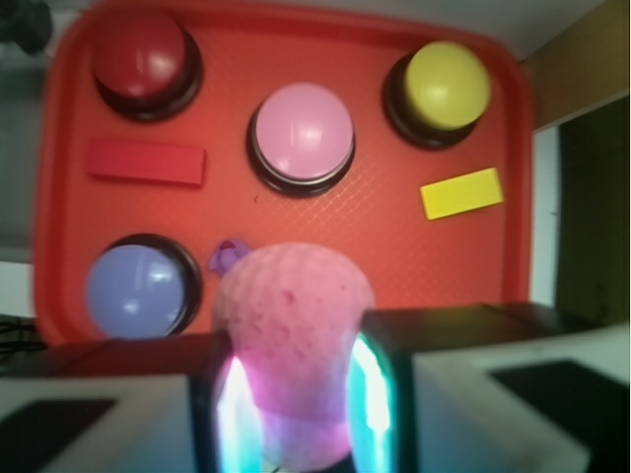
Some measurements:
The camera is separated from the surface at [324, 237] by 26.3 cm.
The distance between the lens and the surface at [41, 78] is 25.1 cm.
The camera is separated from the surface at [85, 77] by 24.7 cm.
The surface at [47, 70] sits 25.2 cm from the camera.
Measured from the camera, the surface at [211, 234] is 25.6 cm away.
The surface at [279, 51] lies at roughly 26.4 cm from the camera.
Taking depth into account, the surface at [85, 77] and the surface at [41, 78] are 4.5 cm apart.
